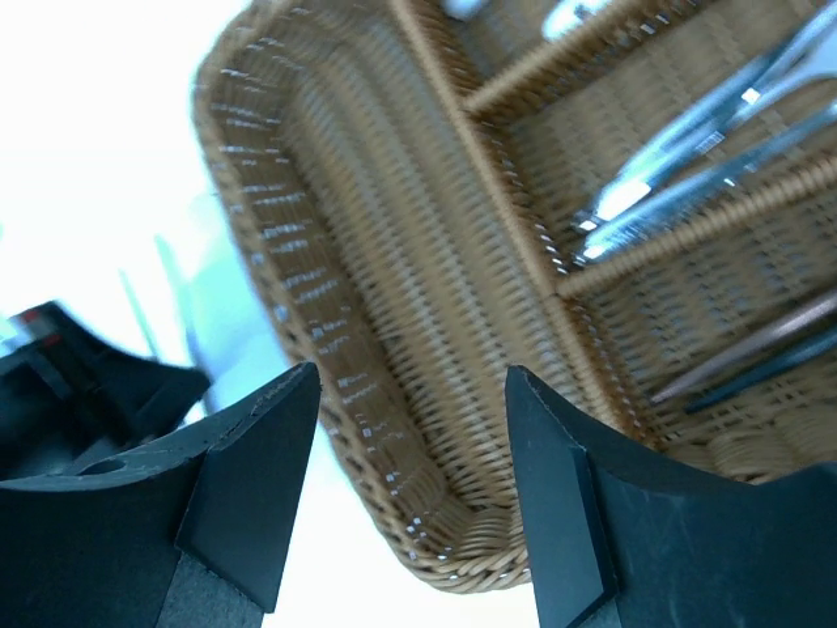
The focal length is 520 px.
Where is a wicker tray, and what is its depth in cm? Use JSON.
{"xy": [406, 156], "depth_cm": 27.4}
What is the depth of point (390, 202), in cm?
28.1
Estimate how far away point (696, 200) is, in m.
0.222
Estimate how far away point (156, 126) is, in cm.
35.3
